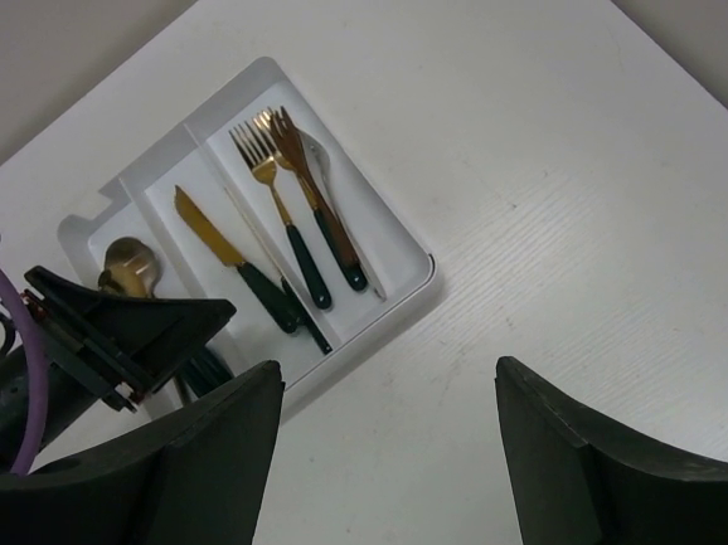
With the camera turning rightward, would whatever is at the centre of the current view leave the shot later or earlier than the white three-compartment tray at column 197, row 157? Later.
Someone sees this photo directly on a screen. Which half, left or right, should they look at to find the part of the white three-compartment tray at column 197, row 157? Left.
